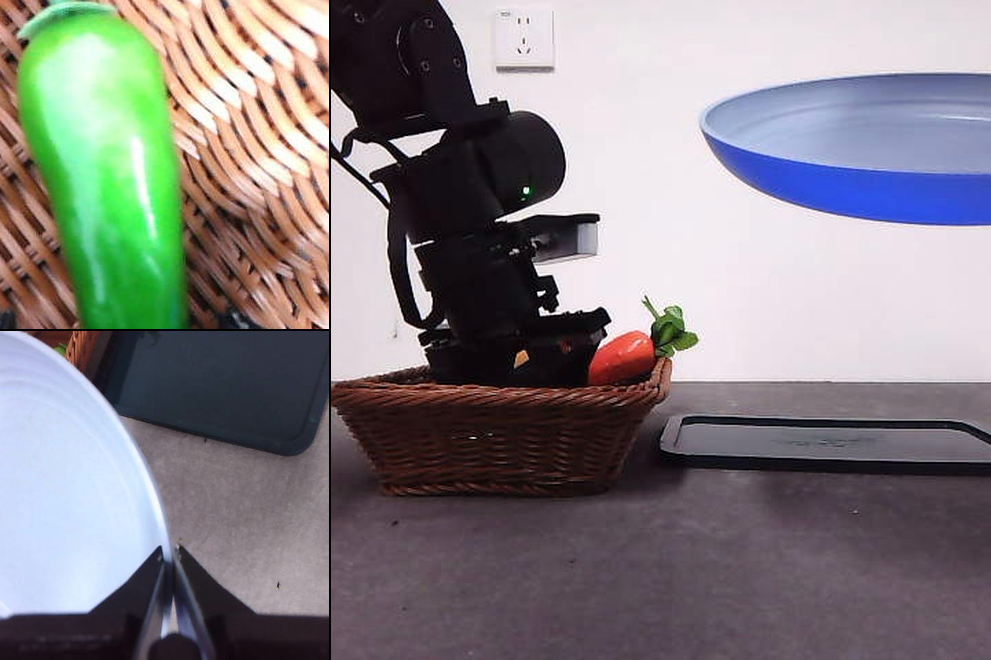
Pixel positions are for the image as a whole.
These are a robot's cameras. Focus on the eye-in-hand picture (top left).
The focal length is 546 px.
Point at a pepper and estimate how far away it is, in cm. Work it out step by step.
Position in the image: (110, 252)
Endpoints: (57, 229), (181, 208)
Size in the image = √((181 - 57)² + (229 - 208)²) = 126 px
Real size ≈ 2.8 cm
Depth = focal length · real size / size in the image = 546 · 2.8 / 126 = 12.1 cm
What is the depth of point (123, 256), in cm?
11.6
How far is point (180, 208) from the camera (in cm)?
12.5
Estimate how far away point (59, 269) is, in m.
0.141
